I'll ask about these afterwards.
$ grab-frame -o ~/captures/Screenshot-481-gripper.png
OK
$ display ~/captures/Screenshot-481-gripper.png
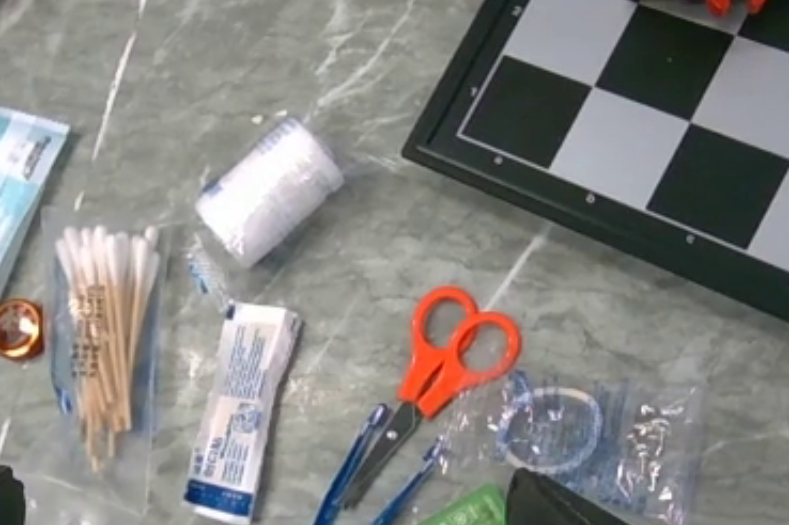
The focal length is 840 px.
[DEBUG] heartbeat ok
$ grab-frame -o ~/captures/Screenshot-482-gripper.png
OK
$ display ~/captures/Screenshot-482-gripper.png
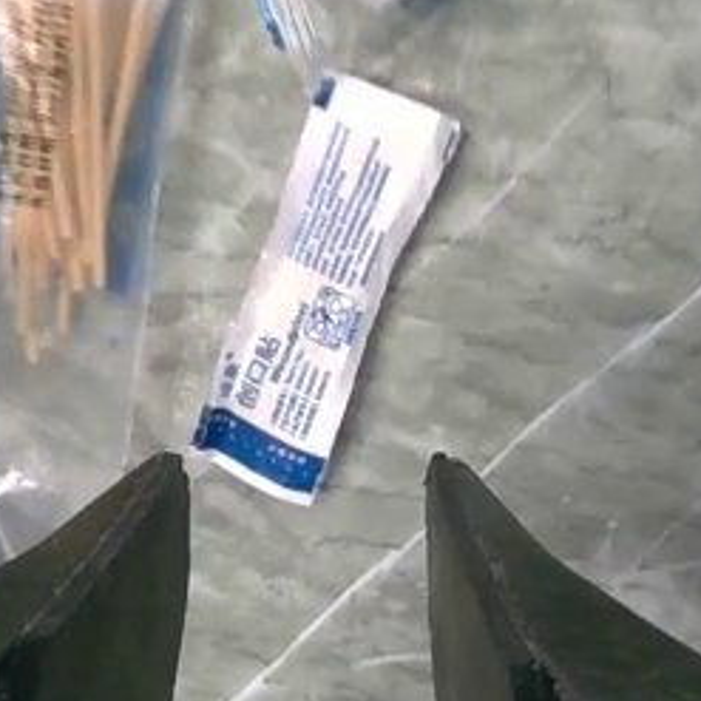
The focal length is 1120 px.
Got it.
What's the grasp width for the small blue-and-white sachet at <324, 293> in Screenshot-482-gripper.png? Roughly 2.7 centimeters.
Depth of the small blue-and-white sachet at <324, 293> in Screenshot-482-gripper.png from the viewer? About 21.9 centimeters.
